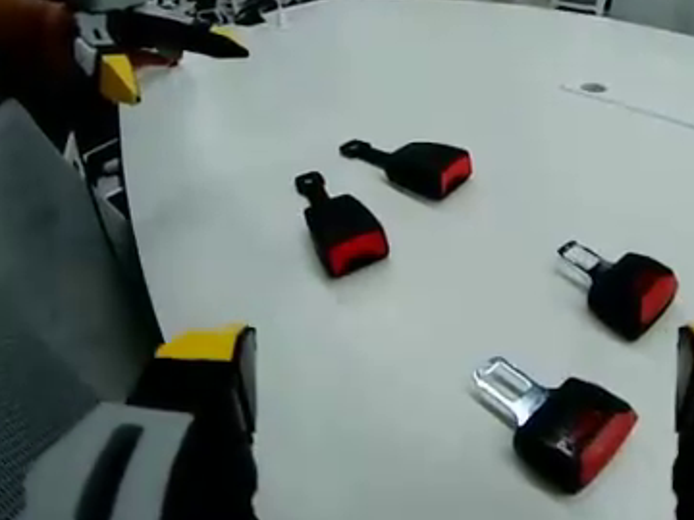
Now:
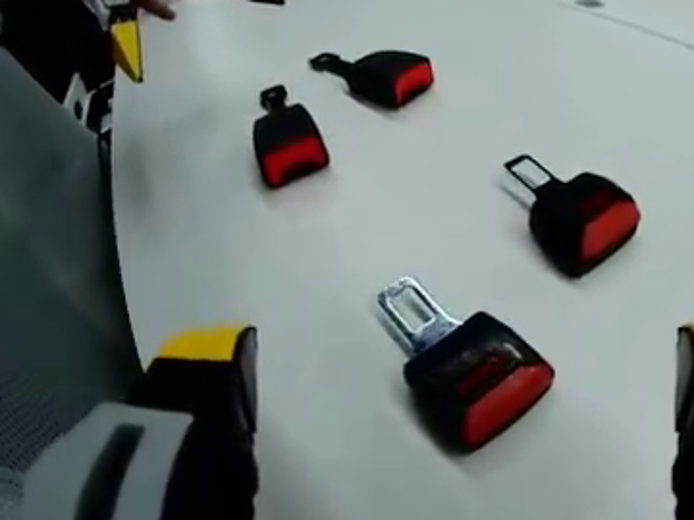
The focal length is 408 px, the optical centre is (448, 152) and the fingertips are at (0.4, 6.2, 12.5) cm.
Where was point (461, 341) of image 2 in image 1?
[562, 404]
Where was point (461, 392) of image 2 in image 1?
[570, 445]
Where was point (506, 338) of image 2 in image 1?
[600, 395]
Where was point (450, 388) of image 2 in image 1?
[560, 443]
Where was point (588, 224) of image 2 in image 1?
[643, 298]
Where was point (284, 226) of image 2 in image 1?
[355, 315]
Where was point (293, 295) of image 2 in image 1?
[384, 383]
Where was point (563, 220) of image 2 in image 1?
[621, 295]
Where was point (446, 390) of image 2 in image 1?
[557, 445]
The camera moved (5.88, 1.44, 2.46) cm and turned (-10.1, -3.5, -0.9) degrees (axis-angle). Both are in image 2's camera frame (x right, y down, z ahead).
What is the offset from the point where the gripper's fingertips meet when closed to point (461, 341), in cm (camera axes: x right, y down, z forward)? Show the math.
In image 1: (562, 404)
Lens distortion: too large to triangulate
Estimated depth ≈ 15.2 cm
Right of the camera ≈ 0.5 cm
Down from the camera ≈ 7.6 cm
From the fingertips = (right, down, depth) − fingertips = (0.5, 7.6, 15.2) − (0.4, 6.2, 12.5) = (0.1, 1.4, 2.7) cm
Between the fingers? no
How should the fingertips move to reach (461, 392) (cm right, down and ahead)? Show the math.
In image 1: (570, 445)
Lens distortion: too large to triangulate
Estimated depth ≈ 13.4 cm
Right of the camera ≈ 0.5 cm
Down from the camera ≈ 9.0 cm
From the fingertips = (right, down, depth) − fingertips = (0.5, 9.0, 13.4) − (0.4, 6.2, 12.5) = (0.1, 2.8, 0.9) cm
Between the fingers? no
